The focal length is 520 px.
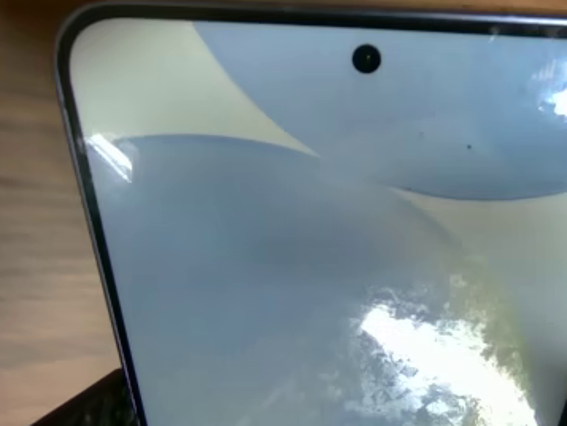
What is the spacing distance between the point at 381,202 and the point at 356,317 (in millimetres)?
19

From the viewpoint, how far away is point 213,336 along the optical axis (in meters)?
0.080

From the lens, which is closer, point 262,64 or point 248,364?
point 262,64

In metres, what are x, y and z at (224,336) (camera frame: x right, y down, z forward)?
(-0.009, 0.019, 0.080)

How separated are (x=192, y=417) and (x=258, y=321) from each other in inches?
0.99

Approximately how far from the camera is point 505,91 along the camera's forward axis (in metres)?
0.057

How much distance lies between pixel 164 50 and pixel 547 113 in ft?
0.150

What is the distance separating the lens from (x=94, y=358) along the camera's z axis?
6.63 inches

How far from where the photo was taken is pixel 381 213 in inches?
2.63

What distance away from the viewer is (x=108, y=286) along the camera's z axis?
0.079 m

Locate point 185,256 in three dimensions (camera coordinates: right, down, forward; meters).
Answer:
(-0.013, 0.006, 0.074)

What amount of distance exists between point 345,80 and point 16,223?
0.348ft

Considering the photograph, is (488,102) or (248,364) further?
(248,364)

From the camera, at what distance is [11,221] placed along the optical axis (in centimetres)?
13.6

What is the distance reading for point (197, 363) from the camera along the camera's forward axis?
8.4cm

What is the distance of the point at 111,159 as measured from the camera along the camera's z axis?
0.070m

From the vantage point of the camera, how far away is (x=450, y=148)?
61 millimetres

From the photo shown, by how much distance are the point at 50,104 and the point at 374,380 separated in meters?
0.093

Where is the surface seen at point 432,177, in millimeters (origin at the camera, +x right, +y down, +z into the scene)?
(19, -5, 63)
